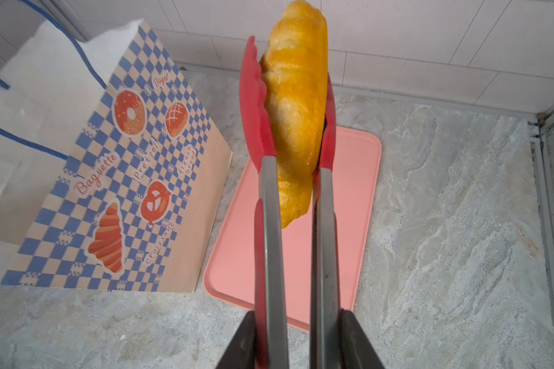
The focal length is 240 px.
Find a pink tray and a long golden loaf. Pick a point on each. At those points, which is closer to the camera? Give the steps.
Pink tray: pixel (231, 267), depth ≈ 43.8 cm
Long golden loaf: pixel (294, 62), depth ≈ 10.8 cm
Comparison: 10.8 < 43.8
Closer: long golden loaf
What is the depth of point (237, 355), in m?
0.067
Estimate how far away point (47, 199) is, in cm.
20.0
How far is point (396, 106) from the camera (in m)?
0.544
